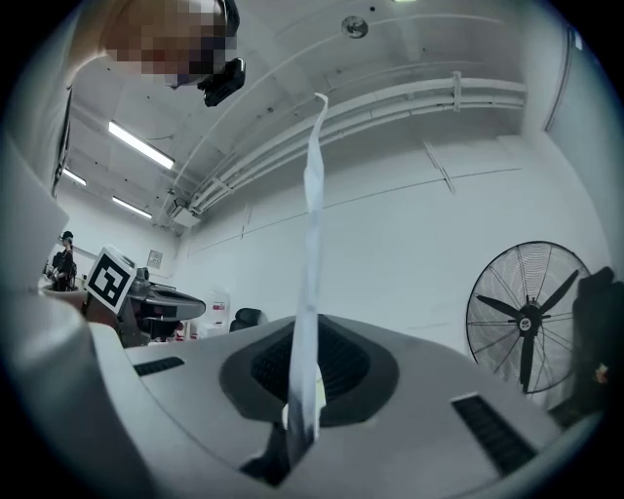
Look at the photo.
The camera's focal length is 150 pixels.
please estimate depth for the surface at (x=232, y=150)
Use a full sentence.
Along the camera's viewing axis, the surface at (x=232, y=150) is 2.27 m out.

Would you say the surface at (x=191, y=202) or the surface at (x=257, y=123) is farther from the camera? Use a full sentence.
Between the surface at (x=191, y=202) and the surface at (x=257, y=123), the object deeper in the scene is the surface at (x=191, y=202).

Straight-line distance, the surface at (x=335, y=211) to the surface at (x=373, y=315)? Use a full sentence.
The Euclidean distance from the surface at (x=335, y=211) to the surface at (x=373, y=315) measures 0.95 m.

